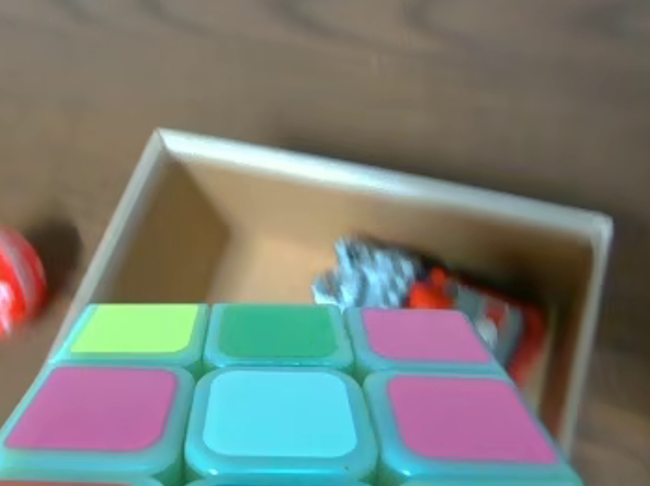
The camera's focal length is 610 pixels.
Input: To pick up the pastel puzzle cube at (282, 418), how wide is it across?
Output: 0.9 inches
